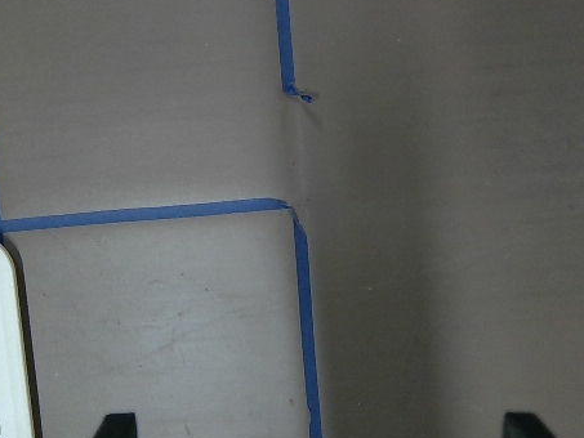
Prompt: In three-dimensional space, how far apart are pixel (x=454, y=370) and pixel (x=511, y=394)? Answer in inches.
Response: ~2.0 in

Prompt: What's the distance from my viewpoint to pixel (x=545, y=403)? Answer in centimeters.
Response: ~49.3 cm

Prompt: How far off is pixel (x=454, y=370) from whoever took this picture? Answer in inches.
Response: ~19.2 in

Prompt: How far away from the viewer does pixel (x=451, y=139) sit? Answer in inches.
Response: ~18.3 in

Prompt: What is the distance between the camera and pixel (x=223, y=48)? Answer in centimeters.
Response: ~45.2 cm

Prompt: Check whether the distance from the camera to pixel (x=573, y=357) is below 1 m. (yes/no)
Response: Yes

